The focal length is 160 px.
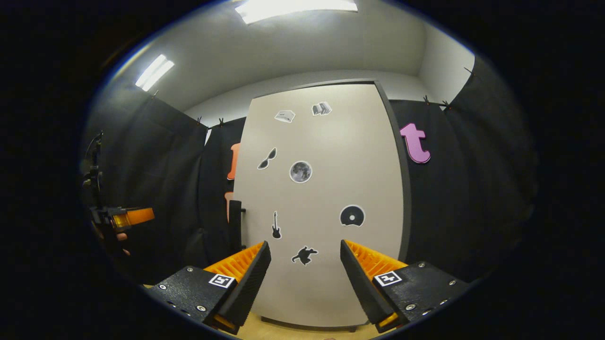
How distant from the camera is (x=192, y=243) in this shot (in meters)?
0.635

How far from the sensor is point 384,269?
0.261ft

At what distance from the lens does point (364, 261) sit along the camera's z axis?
0.102 metres

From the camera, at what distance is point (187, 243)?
24.08 inches

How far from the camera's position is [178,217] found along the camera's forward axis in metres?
0.624
